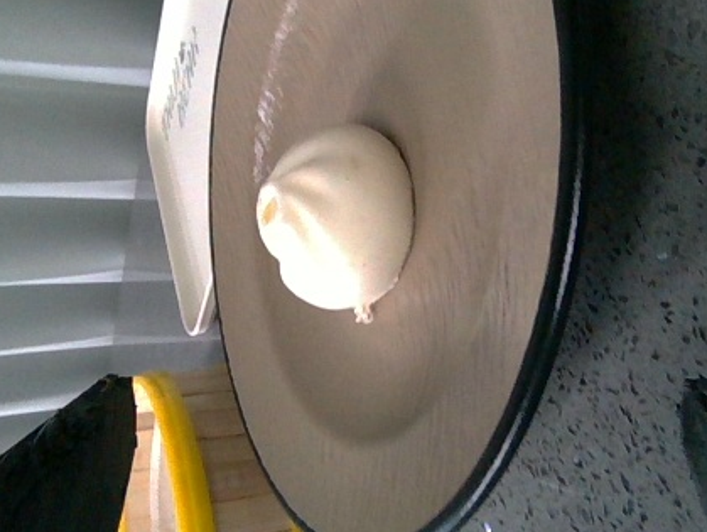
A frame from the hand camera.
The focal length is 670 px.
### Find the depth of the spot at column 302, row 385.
24.5 cm

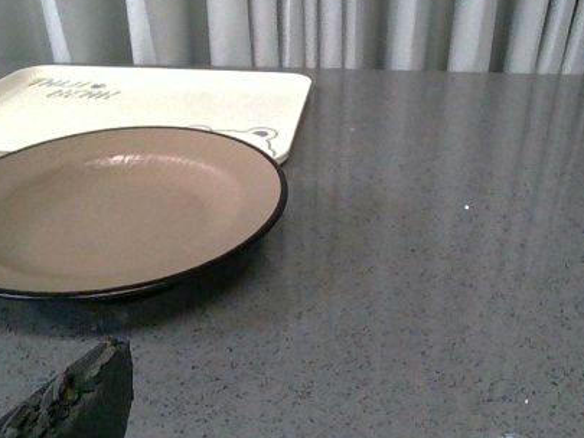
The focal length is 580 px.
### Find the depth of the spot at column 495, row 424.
26.5 cm

